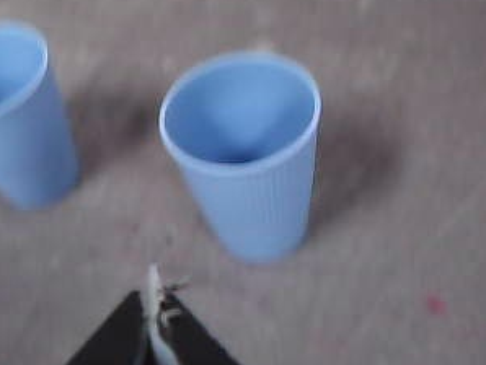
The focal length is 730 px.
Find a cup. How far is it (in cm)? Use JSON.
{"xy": [240, 114], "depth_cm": 42.4}
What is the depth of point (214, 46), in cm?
56.7
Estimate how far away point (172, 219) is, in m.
0.475
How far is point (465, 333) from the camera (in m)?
0.386
